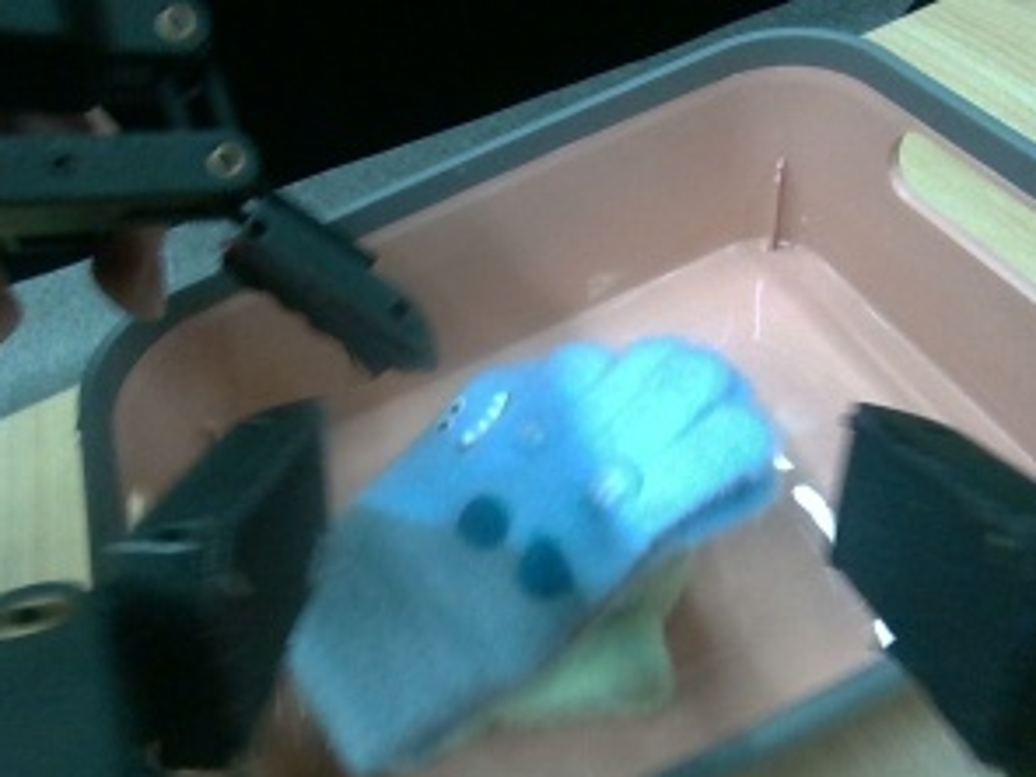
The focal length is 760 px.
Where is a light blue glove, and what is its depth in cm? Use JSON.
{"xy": [593, 460], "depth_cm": 19.1}
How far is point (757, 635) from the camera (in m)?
0.228
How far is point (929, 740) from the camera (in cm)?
20.5
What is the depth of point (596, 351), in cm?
22.3
